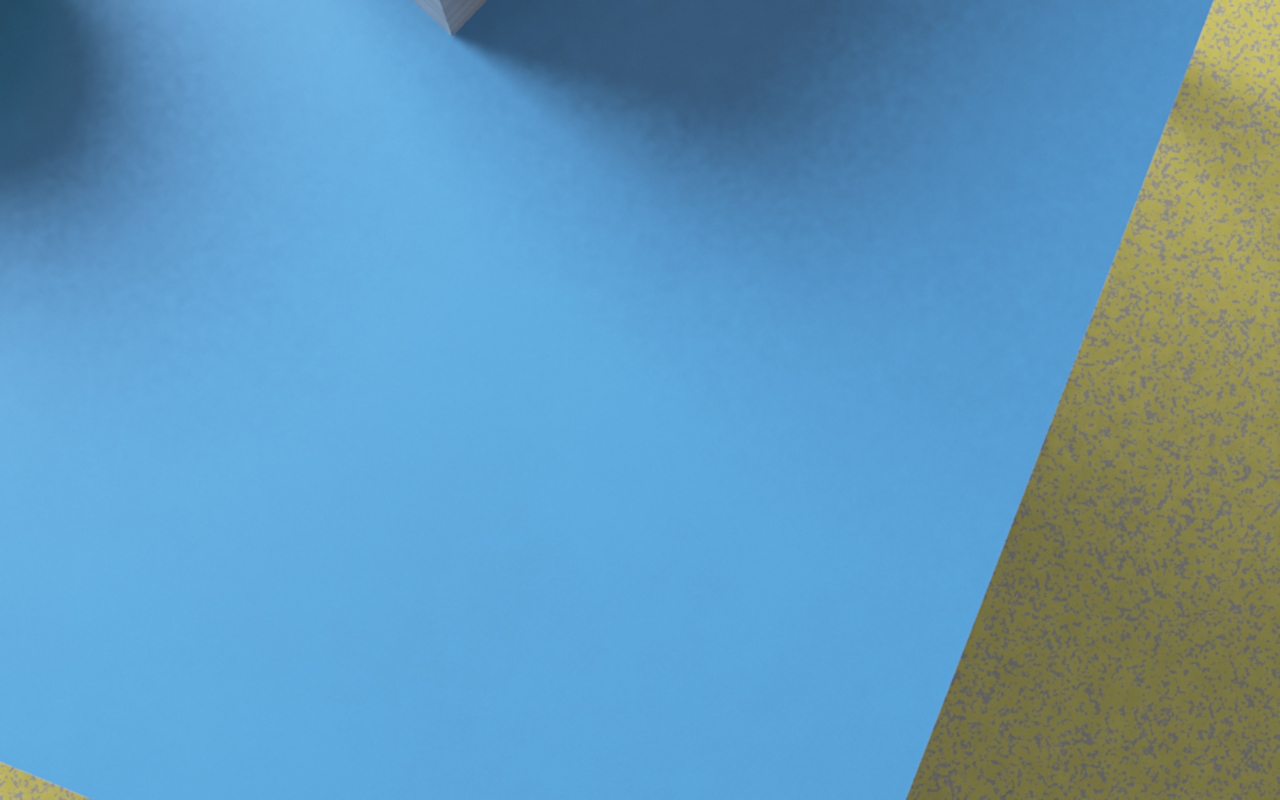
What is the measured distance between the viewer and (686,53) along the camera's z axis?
1.424ft

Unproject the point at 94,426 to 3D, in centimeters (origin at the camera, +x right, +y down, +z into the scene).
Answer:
(-10.3, 0.5, 42.8)

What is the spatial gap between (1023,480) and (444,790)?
12.2 cm

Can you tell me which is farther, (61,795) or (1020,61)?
(61,795)

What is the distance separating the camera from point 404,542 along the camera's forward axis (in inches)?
16.74

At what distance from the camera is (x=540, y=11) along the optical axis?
1.427ft

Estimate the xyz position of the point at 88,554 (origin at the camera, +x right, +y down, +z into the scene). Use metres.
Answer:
(-0.103, 0.029, 0.425)

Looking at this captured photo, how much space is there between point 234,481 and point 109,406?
0.028m

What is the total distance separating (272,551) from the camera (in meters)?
0.425

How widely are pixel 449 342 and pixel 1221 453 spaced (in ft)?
1.255

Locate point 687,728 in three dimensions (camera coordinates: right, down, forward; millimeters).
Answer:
(9, 61, 421)

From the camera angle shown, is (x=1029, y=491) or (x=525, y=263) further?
(x=1029, y=491)

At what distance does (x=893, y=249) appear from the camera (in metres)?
0.430

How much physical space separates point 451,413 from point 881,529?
8.4 centimetres

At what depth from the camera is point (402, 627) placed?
0.424 metres

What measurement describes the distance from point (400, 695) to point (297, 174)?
0.330ft

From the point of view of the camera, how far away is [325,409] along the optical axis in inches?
16.84

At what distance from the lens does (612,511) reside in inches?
16.75

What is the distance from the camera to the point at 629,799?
1.379ft

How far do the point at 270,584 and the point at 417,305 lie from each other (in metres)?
0.059
